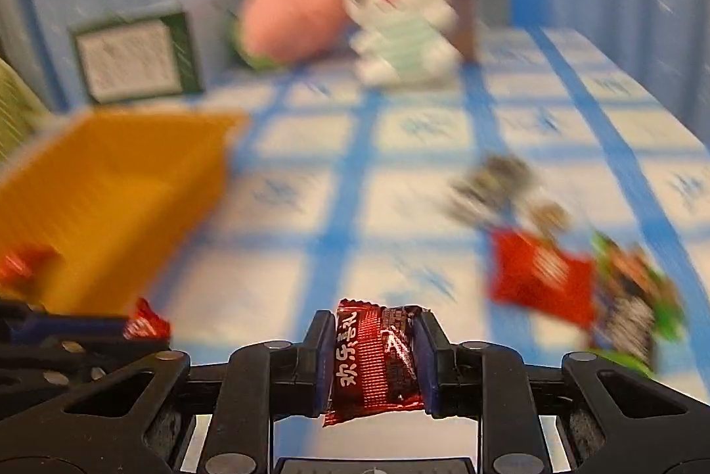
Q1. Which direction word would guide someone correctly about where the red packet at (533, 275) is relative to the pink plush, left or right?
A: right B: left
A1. A

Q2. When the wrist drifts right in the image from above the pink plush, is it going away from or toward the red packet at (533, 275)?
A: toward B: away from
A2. A

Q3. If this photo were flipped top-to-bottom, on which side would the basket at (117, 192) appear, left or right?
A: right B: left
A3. B

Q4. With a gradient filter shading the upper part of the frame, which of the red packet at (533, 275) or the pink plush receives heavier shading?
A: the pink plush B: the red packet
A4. A

